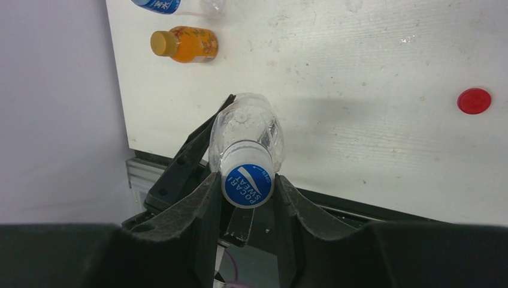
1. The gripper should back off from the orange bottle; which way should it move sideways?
Right
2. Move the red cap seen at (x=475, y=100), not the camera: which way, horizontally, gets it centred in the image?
Left
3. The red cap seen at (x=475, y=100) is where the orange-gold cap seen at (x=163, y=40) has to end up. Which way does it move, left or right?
Right
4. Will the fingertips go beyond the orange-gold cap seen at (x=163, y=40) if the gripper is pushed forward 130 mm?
No
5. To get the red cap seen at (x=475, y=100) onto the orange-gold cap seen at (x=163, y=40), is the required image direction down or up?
Up
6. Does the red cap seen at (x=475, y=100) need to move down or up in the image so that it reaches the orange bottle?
Up
